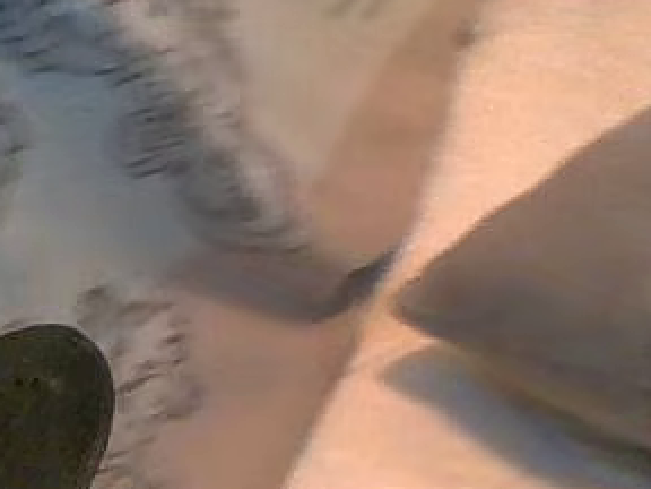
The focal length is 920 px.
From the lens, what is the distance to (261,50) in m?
0.47

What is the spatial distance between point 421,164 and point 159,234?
12.48 inches

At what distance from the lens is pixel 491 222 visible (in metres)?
0.42

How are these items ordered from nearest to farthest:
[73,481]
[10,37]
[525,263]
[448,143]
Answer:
[73,481] < [10,37] < [525,263] < [448,143]

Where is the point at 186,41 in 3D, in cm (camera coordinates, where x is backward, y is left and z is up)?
(-41.0, 6.1, 8.7)

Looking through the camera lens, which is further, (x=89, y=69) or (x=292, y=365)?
(x=292, y=365)

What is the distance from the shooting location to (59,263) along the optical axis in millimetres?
324

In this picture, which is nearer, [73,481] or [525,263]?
[73,481]

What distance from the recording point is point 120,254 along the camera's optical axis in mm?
351

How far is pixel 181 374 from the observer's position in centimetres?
36.4

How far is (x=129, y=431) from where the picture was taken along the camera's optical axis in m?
0.33

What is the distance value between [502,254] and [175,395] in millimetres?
149

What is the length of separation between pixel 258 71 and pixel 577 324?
200 millimetres

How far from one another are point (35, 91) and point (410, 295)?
205 mm

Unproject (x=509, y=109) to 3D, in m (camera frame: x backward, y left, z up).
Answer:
(-0.794, -0.155, 0.112)

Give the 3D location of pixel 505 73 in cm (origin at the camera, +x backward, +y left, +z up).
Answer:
(-86.6, -16.5, 15.5)

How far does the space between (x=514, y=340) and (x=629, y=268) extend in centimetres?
6.2

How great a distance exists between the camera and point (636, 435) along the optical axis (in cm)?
37.0

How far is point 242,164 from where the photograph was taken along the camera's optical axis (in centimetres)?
42.0

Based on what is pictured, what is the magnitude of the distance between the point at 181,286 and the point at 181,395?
4.5 centimetres

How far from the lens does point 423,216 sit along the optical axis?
0.62m

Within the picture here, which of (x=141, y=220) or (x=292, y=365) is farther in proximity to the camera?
(x=292, y=365)

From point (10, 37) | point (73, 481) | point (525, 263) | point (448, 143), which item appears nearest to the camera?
point (73, 481)
